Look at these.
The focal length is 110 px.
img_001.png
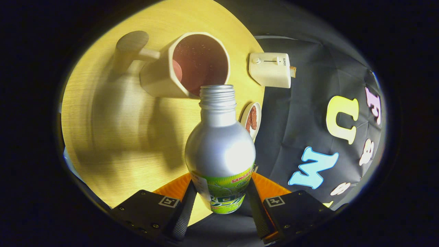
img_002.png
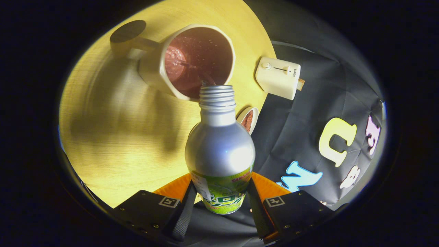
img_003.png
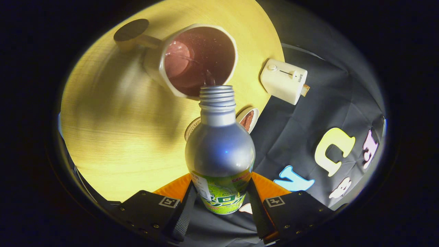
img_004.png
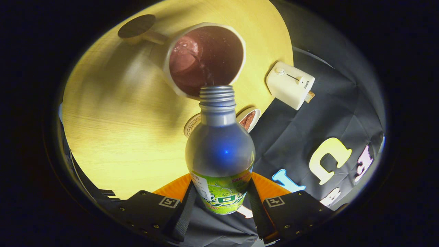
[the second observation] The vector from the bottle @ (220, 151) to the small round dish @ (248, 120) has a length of 0.455 metres.
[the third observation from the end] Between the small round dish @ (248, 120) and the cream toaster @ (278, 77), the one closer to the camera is the cream toaster.
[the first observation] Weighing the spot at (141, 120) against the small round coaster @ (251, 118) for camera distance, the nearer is the spot at (141, 120).
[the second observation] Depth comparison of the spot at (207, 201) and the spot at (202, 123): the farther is the spot at (207, 201).
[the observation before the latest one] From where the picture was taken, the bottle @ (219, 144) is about 0.079 metres away.
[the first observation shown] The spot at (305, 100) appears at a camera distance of 0.552 metres.
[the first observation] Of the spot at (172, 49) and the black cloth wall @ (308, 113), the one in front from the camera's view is the spot at (172, 49).
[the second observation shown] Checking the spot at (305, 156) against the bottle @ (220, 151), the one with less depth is the bottle @ (220, 151).
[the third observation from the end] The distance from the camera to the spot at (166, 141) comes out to 0.234 metres.
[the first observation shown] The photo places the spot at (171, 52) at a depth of 0.077 metres.
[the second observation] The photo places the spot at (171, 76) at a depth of 0.160 metres.
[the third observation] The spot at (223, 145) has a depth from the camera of 0.079 metres.
